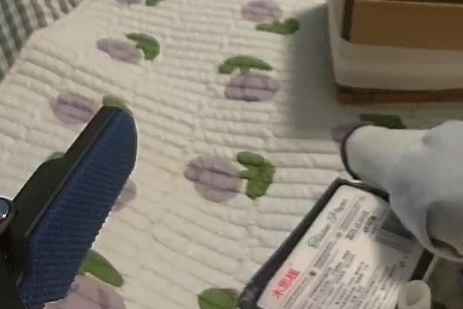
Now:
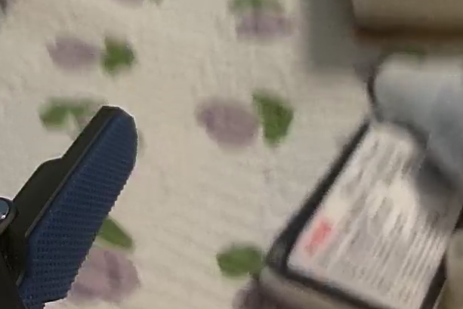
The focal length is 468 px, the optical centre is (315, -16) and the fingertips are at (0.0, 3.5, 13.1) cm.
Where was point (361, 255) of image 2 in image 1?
[322, 300]
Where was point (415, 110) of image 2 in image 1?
[379, 173]
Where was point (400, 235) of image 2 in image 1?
[359, 284]
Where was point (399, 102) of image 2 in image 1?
[366, 165]
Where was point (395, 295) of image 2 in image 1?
out of view
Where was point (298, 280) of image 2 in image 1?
out of view
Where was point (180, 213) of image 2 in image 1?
[166, 258]
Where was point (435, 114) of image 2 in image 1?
[395, 177]
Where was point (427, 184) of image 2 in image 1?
[386, 239]
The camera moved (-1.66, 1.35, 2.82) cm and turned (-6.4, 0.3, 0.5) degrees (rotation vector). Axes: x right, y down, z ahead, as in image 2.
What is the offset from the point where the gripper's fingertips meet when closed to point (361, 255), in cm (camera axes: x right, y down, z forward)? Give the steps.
Match in image 1: (322, 300)
Lens distortion: too large to triangulate
Depth ≈ 18.6 cm
Right of the camera ≈ 2.1 cm
Down from the camera ≈ 12.3 cm
From the fingertips = (right, down, depth) − fingertips = (2.1, 12.3, 18.6) − (0.0, 3.5, 13.1) = (2.1, 8.8, 5.5) cm
Would the fingertips close on that exact spot? no
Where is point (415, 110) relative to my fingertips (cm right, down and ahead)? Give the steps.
Match in image 1: (379, 173)
Lens distortion: significant, but it mostly cancels in the depth
Without the rotation = (379, 173) rotated by (6.4, -0.3, -0.5) degrees = (376, 114)
Parallax in x = 376 − 415 = -39 px
Pixels from centre = 376 − 315 = 61 px
Depth = (focal length × move right − pixels from centre × move ahead) / parallax = (468 × (-1.66) − 61 × 2.82) / (-39) = (-776.88 − 172.02) / (-39) = -948.9 / (-39) = 24.3 cm
Right of the camera ≈ 5.5 cm
Down from the camera ≈ 6.8 cm
From the fingertips = (right, down, depth) − fingertips = (5.5, 6.8, 24.3) − (0.0, 3.5, 13.1) = (5.5, 3.3, 11.2) cm
Would the fingertips close on that exact spot? no
